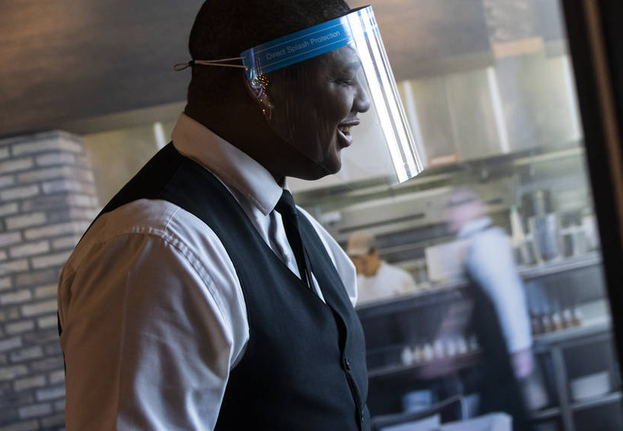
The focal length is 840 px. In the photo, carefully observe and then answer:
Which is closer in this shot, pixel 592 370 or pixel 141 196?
pixel 141 196

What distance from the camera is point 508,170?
91.8 inches

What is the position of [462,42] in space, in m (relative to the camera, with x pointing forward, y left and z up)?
(2.33, -0.42, 0.49)

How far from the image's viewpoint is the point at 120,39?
2.19 meters

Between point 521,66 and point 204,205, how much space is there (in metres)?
1.41

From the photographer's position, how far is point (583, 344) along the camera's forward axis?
2.39 metres

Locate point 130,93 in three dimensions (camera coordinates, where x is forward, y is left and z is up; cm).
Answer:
(220, 47, 32)

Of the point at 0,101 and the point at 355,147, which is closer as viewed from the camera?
the point at 355,147

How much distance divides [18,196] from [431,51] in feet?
3.84

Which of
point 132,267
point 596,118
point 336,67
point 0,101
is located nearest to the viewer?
point 596,118

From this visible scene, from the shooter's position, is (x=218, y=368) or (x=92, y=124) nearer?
(x=218, y=368)

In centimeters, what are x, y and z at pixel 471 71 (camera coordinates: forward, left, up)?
(232, -45, 40)

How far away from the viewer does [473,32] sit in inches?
91.7

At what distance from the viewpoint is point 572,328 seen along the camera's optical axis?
7.83 feet

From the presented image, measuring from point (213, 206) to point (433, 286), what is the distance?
122cm

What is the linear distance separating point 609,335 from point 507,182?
1.72ft

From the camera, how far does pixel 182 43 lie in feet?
7.27

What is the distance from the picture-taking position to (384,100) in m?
1.47

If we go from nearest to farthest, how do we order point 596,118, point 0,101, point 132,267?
point 596,118 < point 132,267 < point 0,101

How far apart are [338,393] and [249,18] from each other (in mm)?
608

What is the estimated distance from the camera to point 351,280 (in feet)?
5.75

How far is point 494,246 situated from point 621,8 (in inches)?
75.7

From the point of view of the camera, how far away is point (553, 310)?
2.38 meters
